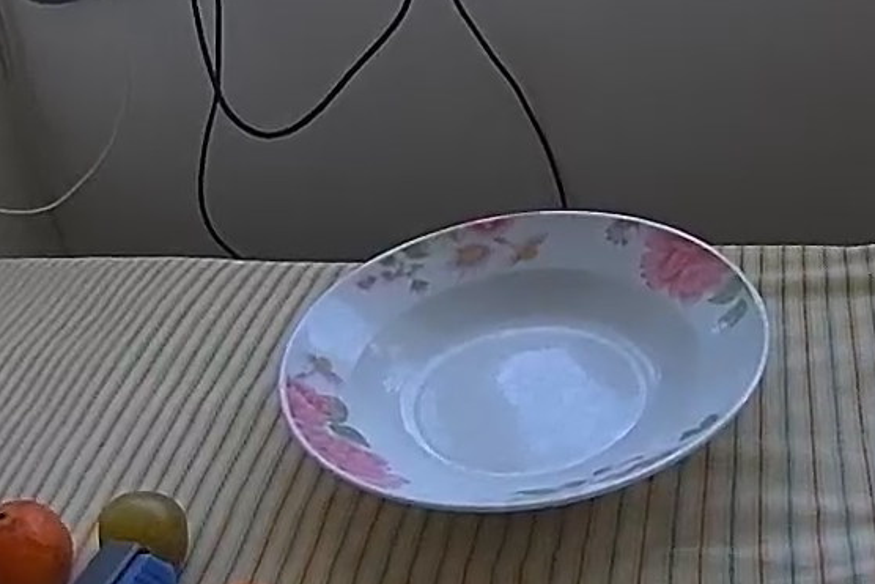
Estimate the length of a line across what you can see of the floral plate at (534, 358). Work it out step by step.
Real span ~ 17.3 cm
Opposite edges: (279, 392), (768, 331)
Apparent span = sqrt((768 - 279)**2 + (392 - 331)**2) = 493 px
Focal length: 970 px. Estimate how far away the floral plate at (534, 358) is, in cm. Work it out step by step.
Depth = focal length * real span / apparent span = 970 * 17.3 / 493 = 34.0 cm
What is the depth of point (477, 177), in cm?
63.7
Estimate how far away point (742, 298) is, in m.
0.352
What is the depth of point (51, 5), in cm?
60.5
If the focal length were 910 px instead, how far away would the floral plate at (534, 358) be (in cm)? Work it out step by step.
Depth = focal length * real span / apparent span = 910 * 17.3 / 493 = 31.9 cm
